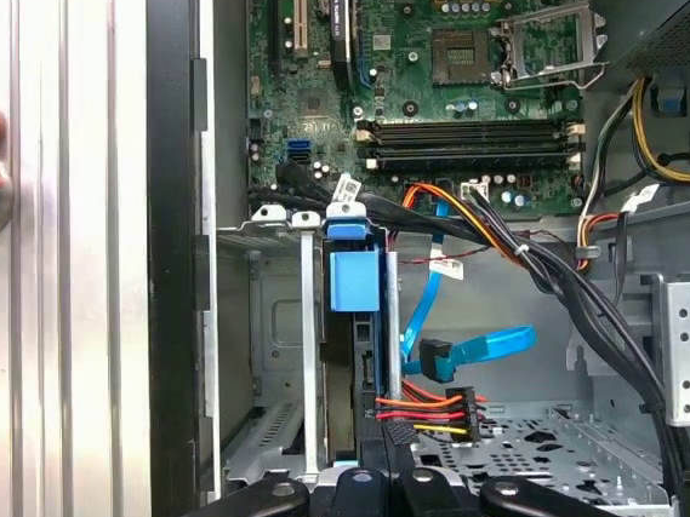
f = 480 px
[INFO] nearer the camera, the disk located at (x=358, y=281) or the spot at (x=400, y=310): disk located at (x=358, y=281)
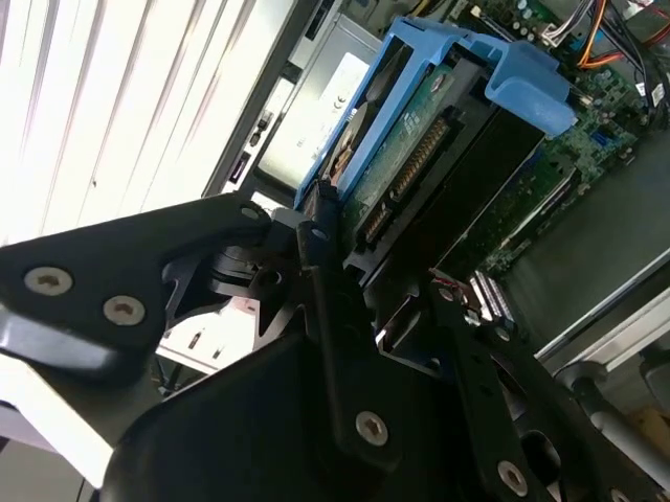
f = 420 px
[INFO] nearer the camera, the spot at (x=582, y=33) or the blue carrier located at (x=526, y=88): blue carrier located at (x=526, y=88)
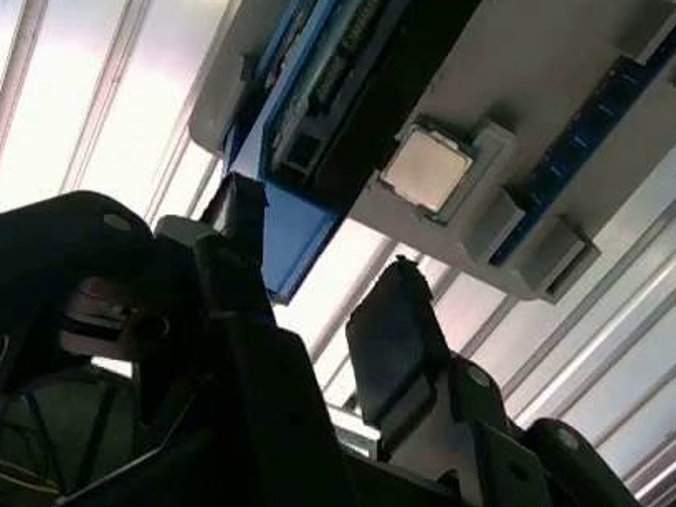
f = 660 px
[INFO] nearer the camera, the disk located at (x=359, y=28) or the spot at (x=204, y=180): disk located at (x=359, y=28)
